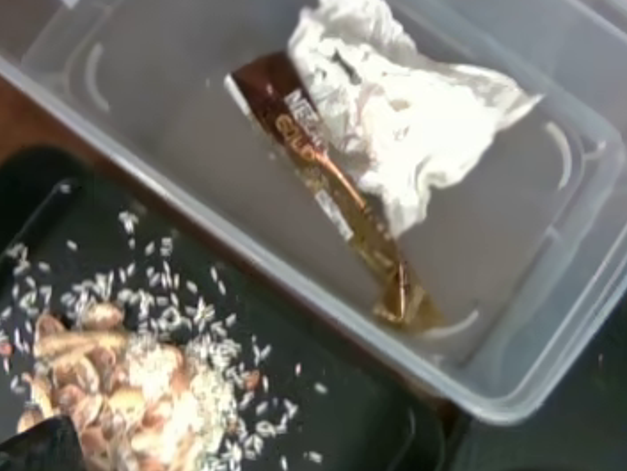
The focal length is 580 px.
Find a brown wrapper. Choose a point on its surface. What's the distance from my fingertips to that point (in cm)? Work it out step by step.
Where the fingertips would meet: at (361, 446), depth ~ 9.5 cm
Brown wrapper: at (265, 80), depth ~ 30.9 cm
Ahead = object depth - fingertip depth = 30.9 - 9.5 = 21.4 cm
Right of the fingertips ~ -5.4 cm
Down from the fingertips ~ -12.0 cm
Straight-line distance = sqrt(ahead**2 + right**2 + down**2) = sqrt(21.4**2 + (-5.4)**2 + (-12.0)**2) = 25.1 cm
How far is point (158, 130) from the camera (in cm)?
33.8
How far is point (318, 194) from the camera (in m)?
0.315
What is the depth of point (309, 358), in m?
0.323
